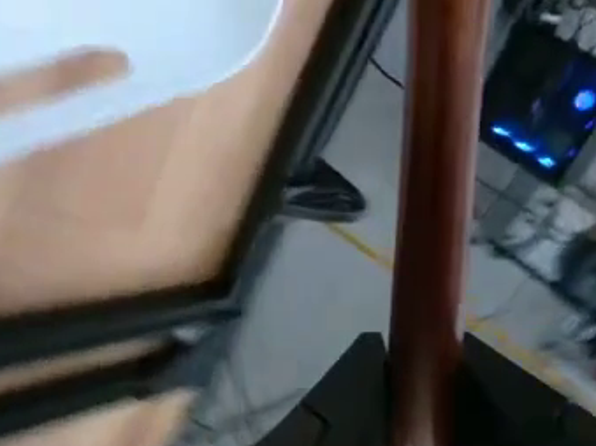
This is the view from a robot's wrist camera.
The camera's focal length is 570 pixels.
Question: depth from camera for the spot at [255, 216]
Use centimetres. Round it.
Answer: 34

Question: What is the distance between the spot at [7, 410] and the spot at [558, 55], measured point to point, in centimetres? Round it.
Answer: 230

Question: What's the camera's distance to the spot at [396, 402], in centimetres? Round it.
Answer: 8

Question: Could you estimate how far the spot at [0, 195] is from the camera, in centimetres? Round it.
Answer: 24

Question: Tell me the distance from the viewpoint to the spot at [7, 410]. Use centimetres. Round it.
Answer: 30

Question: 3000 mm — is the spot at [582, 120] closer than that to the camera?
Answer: Yes

